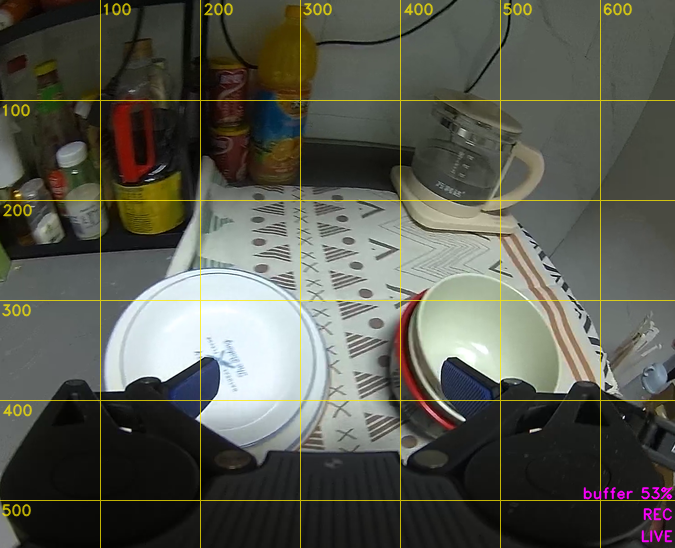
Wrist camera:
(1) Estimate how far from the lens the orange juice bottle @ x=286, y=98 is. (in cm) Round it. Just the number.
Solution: 42
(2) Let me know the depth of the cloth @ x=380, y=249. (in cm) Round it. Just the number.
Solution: 48
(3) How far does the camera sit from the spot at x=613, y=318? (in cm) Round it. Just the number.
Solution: 85
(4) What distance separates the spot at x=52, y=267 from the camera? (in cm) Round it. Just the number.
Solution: 34
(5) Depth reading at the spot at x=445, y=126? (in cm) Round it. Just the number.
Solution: 45
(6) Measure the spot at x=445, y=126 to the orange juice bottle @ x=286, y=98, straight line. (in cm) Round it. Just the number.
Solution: 23
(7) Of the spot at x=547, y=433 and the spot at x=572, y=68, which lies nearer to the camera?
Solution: spot at x=547, y=433
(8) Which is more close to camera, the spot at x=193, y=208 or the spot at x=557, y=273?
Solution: spot at x=193, y=208
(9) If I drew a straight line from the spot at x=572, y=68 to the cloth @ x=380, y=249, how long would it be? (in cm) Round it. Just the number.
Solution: 65
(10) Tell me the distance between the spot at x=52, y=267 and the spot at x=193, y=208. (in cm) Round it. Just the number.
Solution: 23
